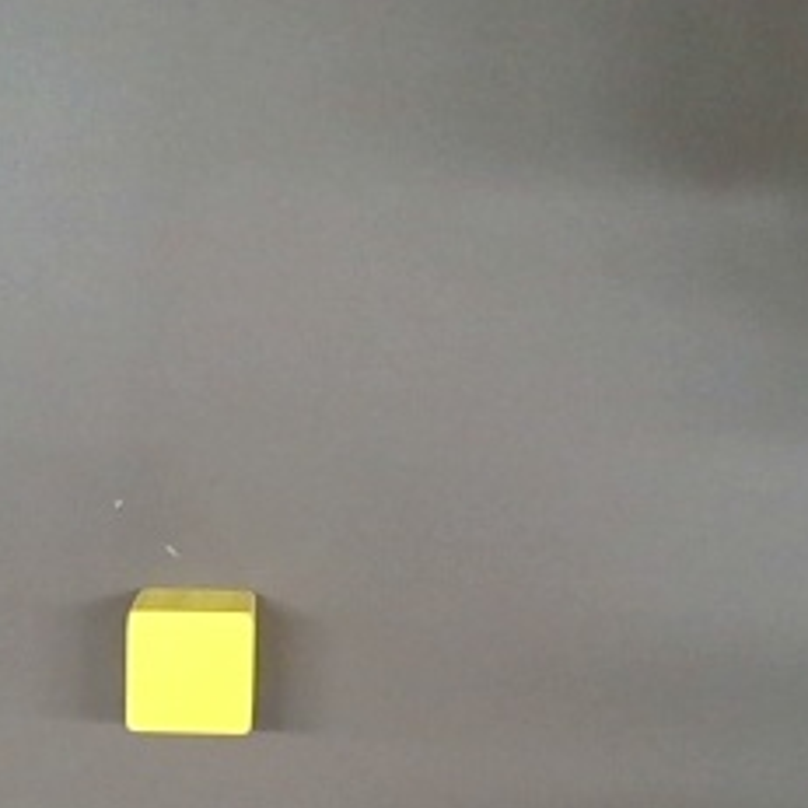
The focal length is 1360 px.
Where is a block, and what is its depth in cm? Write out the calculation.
Pixel: (187, 662)
Endpoints: (124, 662), (257, 662)
Apparent span = 257 - 124 = 133 px
Physical span ≈ 5.2 cm
Depth = focal length × physical span / apparent span = 1360 × 5.2 / 133 = 53.2 cm
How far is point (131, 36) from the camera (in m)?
0.542
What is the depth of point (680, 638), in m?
0.576
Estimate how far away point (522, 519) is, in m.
0.570
